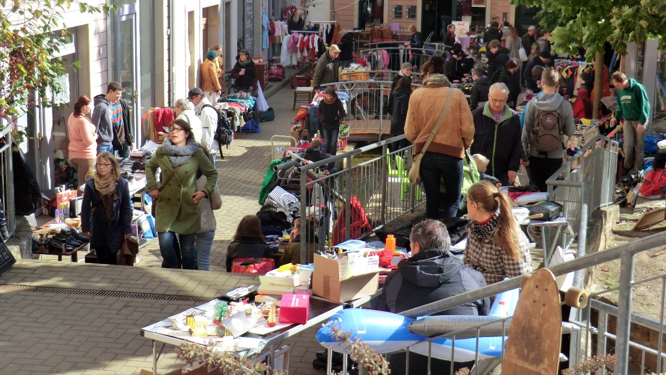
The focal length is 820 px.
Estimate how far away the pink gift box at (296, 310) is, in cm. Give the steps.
Endpoints: (279, 308), (309, 308)
Actual span ≈ 18.9 cm
Span in pixels = 309 - 279 = 30 px
Depth = focal length × actual span / span in pixels = 820 × 18.9 / 30 = 516.6 cm
